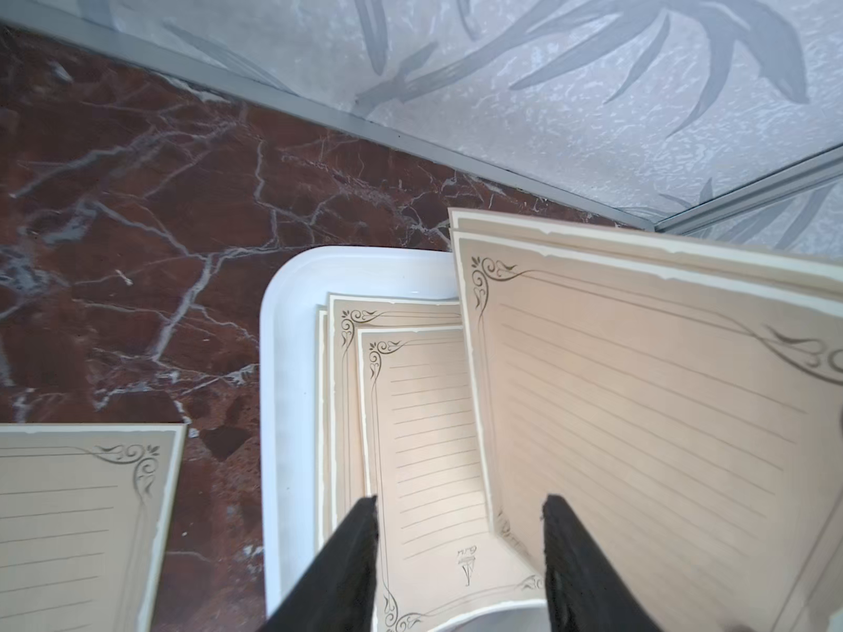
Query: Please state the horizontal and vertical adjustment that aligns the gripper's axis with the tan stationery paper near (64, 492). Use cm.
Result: Move the gripper 24.0cm left and 9.9cm down.
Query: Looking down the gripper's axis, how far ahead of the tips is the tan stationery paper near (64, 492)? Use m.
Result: The tan stationery paper near (64, 492) is 0.083m ahead.
